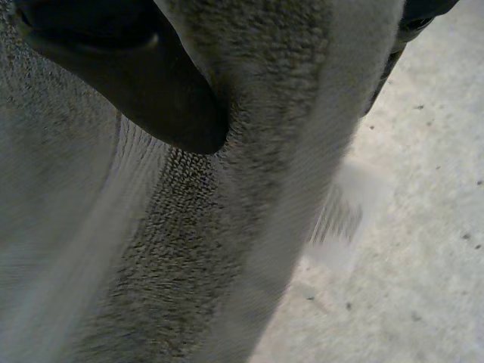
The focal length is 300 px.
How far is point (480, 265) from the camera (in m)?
0.499
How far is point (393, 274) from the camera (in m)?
0.506
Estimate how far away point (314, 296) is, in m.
0.501
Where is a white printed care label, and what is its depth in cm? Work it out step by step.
Location: (358, 189)
Edges: (322, 263), (371, 167)
Apparent size = √((371 − 322)² + (263 − 167)²) = 108 px
True size ≈ 20.8 cm
Distance = focal length × true size ÷ apparent size = 300 × 20.8 ÷ 108 = 57.8 cm
